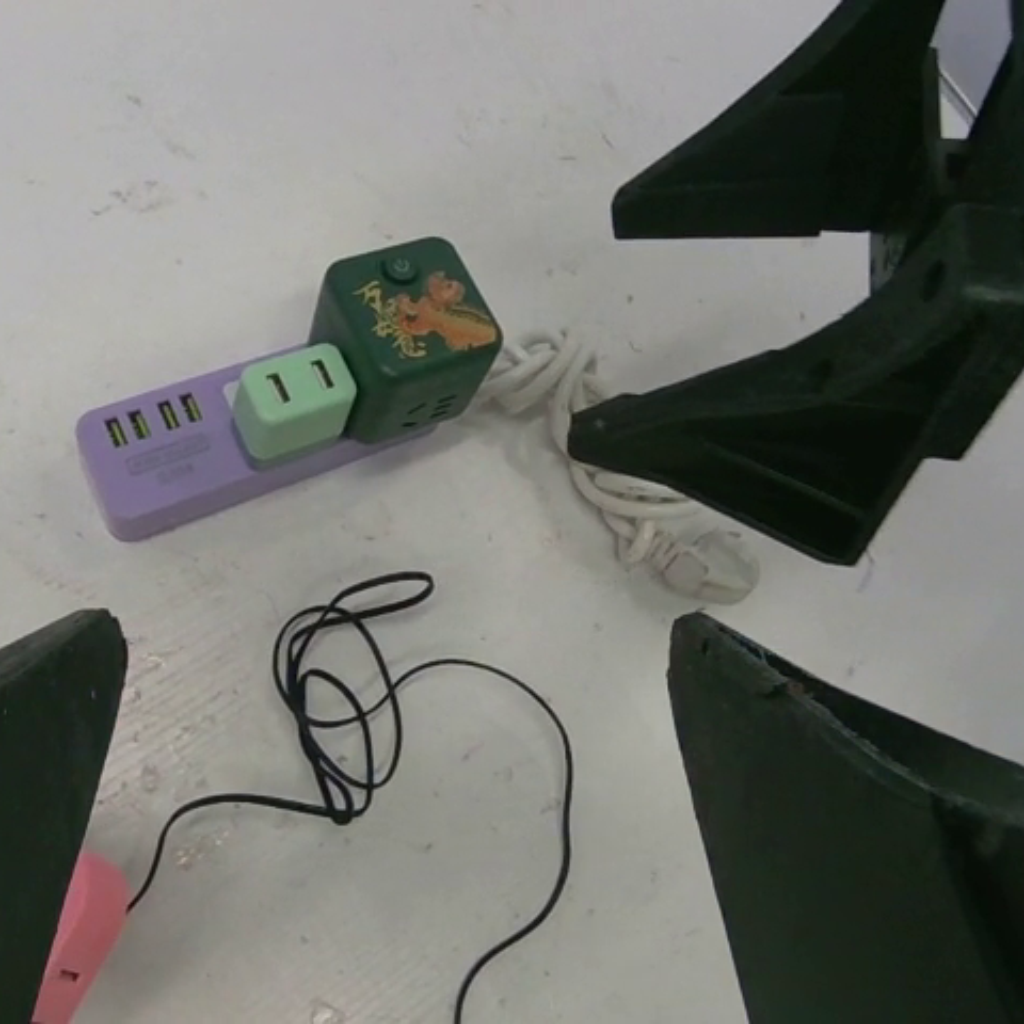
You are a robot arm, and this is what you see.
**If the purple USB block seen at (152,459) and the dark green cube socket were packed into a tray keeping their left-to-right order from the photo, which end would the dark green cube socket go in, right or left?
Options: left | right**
right

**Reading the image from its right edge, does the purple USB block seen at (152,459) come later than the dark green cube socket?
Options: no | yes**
yes

